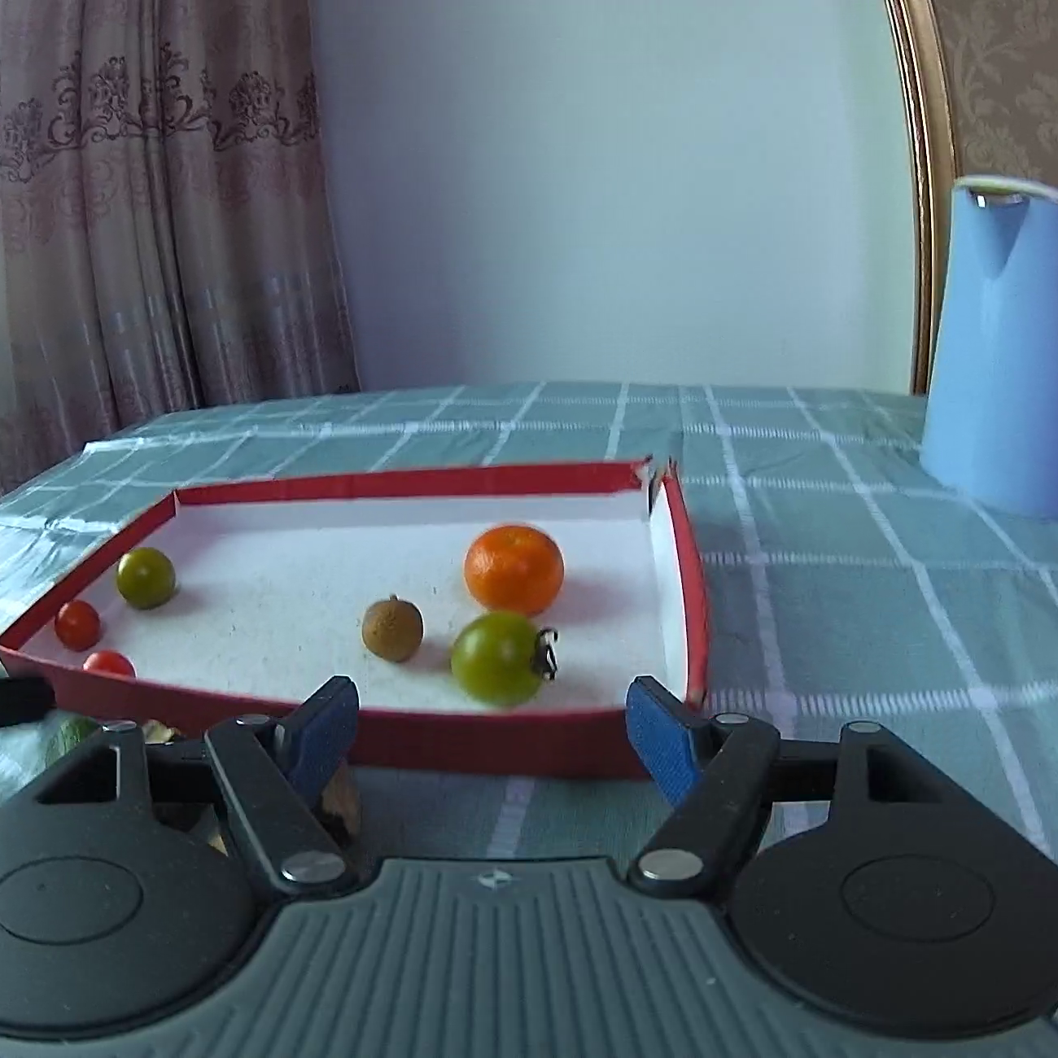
(1) To drag the olive-green round tomato seen at (x=146, y=576) toward the centre of the photo, which way should it be pulled, right or left? Format: JSON
Solution: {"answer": "right"}
(2) Does moving the olive-green round tomato seen at (x=146, y=576) a short way to the left in the image take it farther from the rough brown longan? Format: JSON
Solution: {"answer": "yes"}
